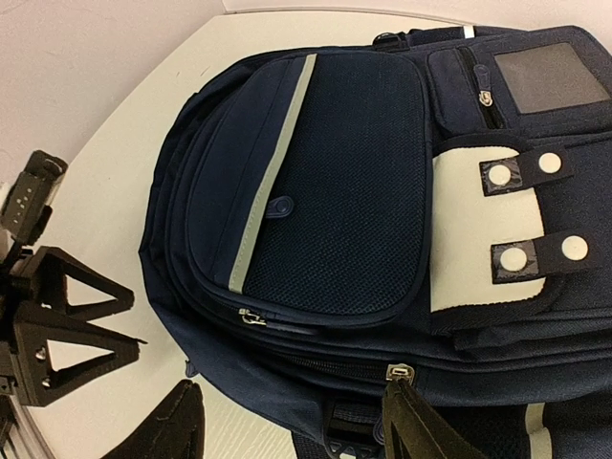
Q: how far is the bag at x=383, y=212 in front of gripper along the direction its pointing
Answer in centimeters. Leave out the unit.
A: 10.3
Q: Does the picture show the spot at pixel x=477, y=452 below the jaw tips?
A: yes
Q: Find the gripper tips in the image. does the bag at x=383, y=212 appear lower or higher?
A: higher
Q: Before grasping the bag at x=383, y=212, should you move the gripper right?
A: yes
